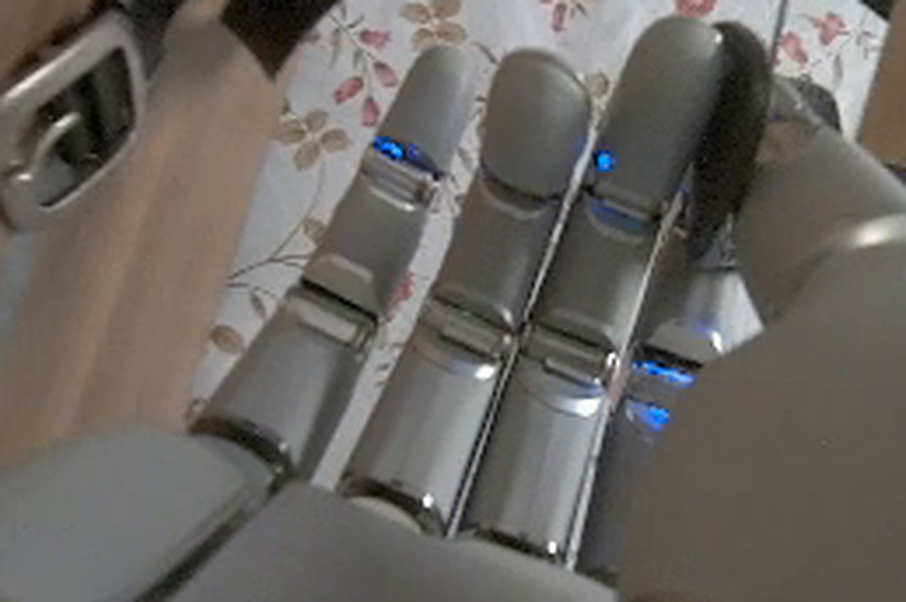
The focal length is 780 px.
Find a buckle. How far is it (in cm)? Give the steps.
Position in the image: (57, 127)
Opposite edges: (20, 73), (110, 162)
Span in the image = √((110 − 20)² + (162 − 73)²) = 127 px
Actual span ≈ 4.4 cm
Distance = focal length × actual span / span in the image = 780 × 4.4 / 127 = 27.0 cm
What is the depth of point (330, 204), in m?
0.566
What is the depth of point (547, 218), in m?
0.127
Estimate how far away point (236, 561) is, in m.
0.067
